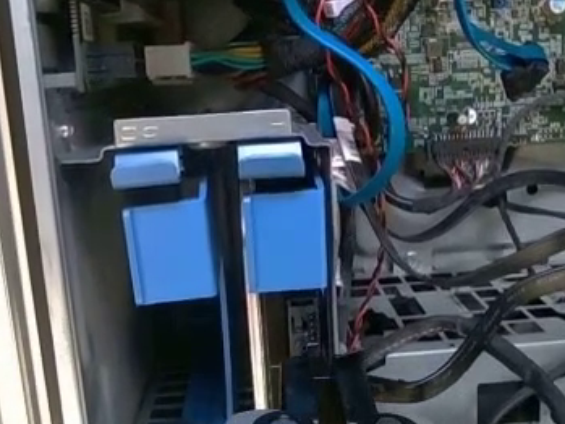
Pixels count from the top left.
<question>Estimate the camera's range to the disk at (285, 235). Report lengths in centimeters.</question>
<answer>About 16.6 cm from the camera.</answer>
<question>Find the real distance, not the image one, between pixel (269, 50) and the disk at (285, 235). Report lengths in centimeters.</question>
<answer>Straight line: 9.2 cm.</answer>
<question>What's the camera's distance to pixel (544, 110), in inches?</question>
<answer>About 11.9 in from the camera.</answer>
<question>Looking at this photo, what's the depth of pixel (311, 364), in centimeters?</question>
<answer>Estimated at 14.8 cm.</answer>
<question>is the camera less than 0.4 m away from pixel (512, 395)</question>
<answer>yes</answer>
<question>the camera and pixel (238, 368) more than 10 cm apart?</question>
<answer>yes</answer>
